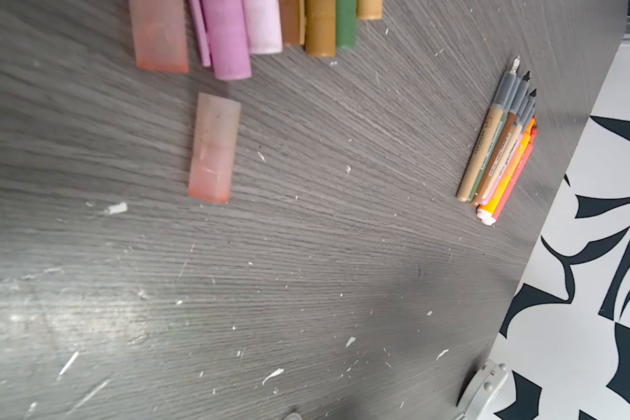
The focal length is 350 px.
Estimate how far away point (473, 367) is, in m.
0.634
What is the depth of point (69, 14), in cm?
10.0
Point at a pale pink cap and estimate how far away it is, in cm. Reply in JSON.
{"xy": [217, 117], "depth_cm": 12.9}
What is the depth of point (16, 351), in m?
0.118
